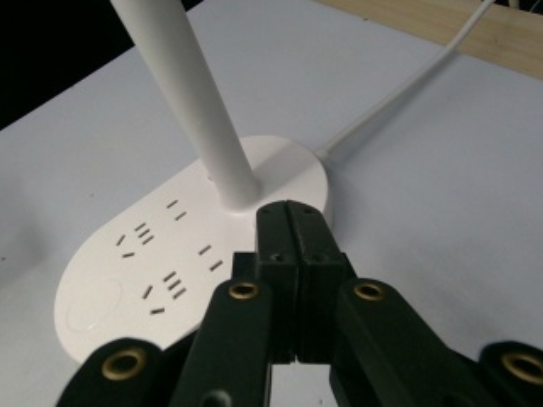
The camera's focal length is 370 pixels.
* **distance camera to the spot at pixel (525,199):** 211 mm
* **range to the spot at pixel (106,272):** 212 mm
* **the spot at pixel (211,228) depth (from camera):** 212 mm
